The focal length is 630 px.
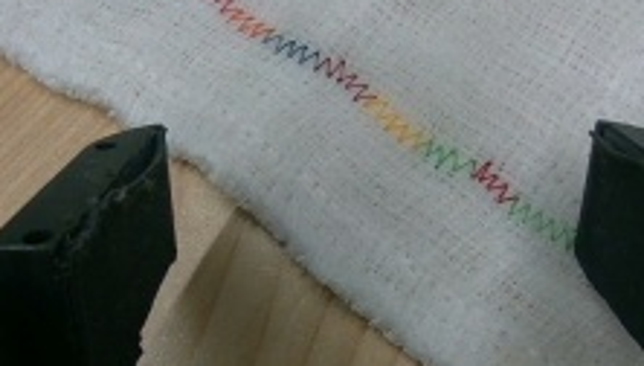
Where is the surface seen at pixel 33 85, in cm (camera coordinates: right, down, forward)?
(-5.8, -1.9, 12.7)

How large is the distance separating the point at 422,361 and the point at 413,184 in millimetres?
30

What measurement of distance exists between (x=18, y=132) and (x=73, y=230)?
0.211 feet

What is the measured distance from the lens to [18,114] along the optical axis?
12.5 cm

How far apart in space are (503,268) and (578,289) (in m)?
0.01

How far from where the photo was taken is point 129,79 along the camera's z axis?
0.409 ft

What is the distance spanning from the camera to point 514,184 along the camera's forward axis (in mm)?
109

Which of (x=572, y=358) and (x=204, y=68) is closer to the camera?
(x=572, y=358)

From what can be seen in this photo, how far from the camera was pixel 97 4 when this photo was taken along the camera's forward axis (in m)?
0.13

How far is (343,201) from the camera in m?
0.11

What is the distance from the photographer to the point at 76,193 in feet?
0.25

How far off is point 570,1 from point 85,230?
99 millimetres

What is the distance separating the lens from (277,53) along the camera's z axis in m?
0.12

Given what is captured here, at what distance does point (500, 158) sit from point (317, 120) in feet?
0.11

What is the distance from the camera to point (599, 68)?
4.55 inches

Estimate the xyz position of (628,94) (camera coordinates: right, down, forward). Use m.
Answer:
(0.055, -0.016, 0.112)

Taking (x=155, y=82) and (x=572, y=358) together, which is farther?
(x=155, y=82)

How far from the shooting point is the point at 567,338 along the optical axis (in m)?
0.10

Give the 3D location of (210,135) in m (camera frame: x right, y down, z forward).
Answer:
(-0.021, -0.009, 0.118)

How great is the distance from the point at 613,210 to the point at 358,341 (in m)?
0.04
